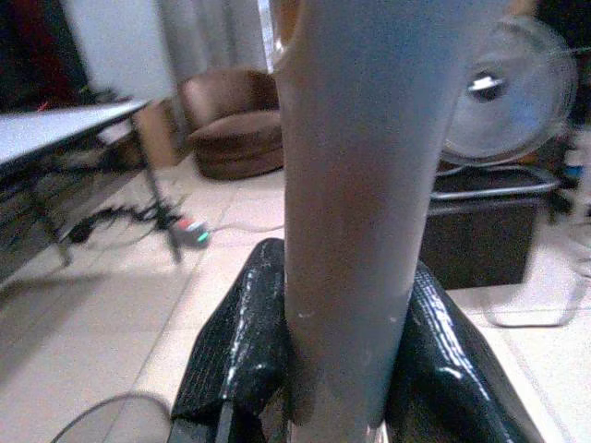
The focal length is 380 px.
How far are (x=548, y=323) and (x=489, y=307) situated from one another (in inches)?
5.62

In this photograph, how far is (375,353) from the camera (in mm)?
60

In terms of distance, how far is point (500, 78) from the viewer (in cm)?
100.4

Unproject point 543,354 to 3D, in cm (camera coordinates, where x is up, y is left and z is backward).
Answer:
(-32.8, -60.4, -92.8)

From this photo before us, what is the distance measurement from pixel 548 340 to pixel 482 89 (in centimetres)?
67.3

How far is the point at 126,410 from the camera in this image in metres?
0.713

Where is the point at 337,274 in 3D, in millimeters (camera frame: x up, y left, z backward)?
(-7, -6, -54)

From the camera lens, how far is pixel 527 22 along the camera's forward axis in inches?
38.86

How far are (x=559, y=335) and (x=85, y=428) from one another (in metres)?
1.101

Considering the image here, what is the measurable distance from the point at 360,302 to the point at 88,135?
3.636 feet

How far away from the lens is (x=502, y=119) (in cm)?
101.6

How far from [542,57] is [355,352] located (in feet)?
3.946

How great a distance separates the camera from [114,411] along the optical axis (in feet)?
2.331

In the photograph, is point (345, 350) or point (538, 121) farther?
point (538, 121)

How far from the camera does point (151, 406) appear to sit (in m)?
0.701

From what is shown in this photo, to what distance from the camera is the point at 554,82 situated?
3.217 feet

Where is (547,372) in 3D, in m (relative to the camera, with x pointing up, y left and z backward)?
(-0.358, -0.591, -0.895)

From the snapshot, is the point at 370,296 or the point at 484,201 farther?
the point at 484,201

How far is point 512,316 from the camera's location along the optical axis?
102.8 centimetres

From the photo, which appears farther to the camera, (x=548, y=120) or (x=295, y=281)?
(x=548, y=120)
